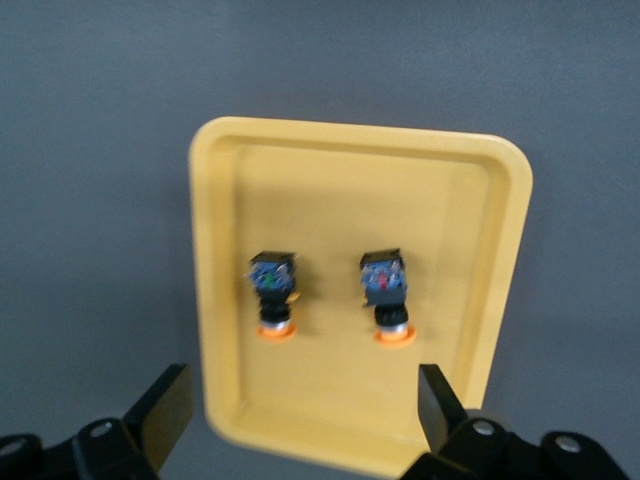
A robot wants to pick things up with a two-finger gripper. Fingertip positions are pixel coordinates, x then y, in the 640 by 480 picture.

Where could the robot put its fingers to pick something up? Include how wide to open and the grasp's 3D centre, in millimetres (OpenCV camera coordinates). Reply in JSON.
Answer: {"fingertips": [[253, 249], [300, 329]], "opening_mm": 90, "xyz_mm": [-43, 46, 369]}

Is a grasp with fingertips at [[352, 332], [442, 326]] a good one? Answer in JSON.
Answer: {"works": true}

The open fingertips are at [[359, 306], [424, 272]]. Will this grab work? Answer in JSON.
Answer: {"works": true}

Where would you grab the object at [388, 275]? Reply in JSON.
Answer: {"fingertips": [[354, 296], [420, 288]]}

